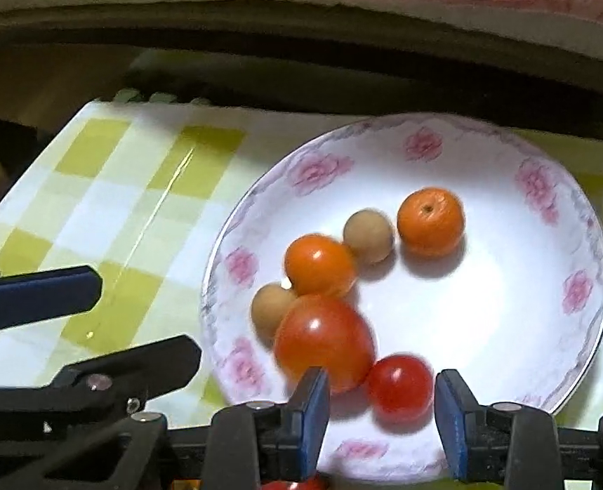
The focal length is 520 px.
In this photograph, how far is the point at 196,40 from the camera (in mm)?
363

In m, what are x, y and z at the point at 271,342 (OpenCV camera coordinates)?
(-0.015, 0.047, 0.250)

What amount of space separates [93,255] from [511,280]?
260 millimetres

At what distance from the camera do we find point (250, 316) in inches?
9.85

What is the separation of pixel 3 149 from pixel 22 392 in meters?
0.958

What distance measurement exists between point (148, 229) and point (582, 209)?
0.256 m

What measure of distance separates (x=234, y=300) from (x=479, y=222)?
128 mm

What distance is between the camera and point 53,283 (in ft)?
0.594

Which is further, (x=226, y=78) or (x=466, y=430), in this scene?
(x=226, y=78)

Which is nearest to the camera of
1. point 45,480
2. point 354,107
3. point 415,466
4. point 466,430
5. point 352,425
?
point 45,480

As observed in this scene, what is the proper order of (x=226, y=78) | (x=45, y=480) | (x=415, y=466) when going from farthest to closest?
(x=226, y=78), (x=415, y=466), (x=45, y=480)

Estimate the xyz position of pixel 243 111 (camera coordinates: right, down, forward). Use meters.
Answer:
(-0.043, -0.095, 0.364)

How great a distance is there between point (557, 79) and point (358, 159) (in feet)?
0.383

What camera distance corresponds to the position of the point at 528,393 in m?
0.188

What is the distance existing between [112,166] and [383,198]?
21.6 cm

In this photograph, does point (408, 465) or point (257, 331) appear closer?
point (408, 465)

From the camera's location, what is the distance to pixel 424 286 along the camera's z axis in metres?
0.247

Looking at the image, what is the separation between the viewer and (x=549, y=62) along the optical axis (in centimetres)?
23.8

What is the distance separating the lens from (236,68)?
1.204 ft

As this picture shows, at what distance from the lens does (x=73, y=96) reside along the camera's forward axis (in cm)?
51.7

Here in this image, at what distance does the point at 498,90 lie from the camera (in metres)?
0.262

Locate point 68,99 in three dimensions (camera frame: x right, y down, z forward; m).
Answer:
(-0.266, -0.162, 0.532)

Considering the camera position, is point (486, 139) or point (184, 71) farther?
point (184, 71)
